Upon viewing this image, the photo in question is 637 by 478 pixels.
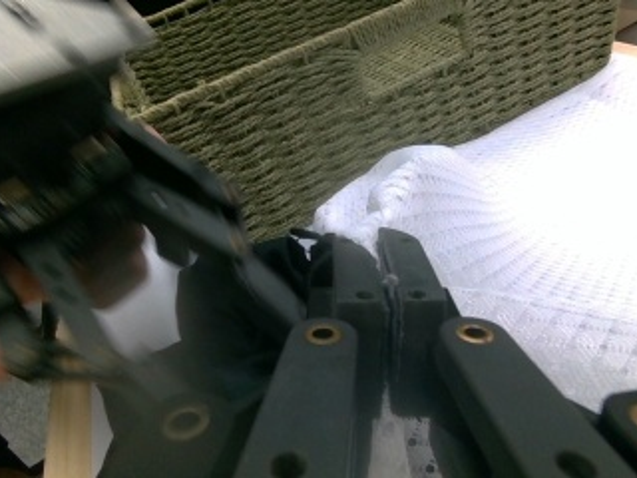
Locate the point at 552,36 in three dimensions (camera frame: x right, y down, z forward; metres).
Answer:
(0.178, -0.154, 0.320)

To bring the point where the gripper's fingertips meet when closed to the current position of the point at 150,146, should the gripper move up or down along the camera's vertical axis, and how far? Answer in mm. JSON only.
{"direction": "up", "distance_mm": 42}

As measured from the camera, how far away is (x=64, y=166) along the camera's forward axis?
146 millimetres

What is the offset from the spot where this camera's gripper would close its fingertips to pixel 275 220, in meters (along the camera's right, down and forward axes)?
(-0.043, -0.020, 0.200)

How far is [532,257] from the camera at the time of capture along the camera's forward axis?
24.0 cm

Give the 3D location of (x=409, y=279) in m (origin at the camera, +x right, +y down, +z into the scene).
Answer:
(0.018, 0.008, 0.085)

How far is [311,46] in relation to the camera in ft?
0.851

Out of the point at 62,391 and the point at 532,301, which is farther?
the point at 62,391

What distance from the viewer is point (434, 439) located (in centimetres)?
7.0

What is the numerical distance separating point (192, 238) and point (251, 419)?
0.383 ft

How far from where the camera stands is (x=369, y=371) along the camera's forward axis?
0.258 feet

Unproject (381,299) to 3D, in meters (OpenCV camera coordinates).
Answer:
(0.012, 0.011, 0.080)

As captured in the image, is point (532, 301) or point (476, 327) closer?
point (476, 327)

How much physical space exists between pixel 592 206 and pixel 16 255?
0.293 metres

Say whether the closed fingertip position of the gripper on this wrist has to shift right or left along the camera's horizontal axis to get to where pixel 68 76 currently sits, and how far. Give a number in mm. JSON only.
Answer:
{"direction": "left", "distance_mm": 75}

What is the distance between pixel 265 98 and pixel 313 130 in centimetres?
4.0

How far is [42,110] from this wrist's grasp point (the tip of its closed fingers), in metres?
0.098

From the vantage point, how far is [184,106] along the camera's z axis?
0.819 feet

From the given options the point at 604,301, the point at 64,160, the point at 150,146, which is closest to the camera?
the point at 64,160

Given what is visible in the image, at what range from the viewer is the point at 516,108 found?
339 millimetres

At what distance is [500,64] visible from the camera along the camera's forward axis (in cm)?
31.5

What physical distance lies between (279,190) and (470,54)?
168mm

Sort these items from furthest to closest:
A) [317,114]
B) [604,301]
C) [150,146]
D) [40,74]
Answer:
[317,114]
[604,301]
[150,146]
[40,74]

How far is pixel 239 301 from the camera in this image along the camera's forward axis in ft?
0.579

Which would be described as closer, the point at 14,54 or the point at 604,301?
the point at 14,54

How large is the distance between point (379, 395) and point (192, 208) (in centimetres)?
11.8

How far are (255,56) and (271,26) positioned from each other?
0.120ft
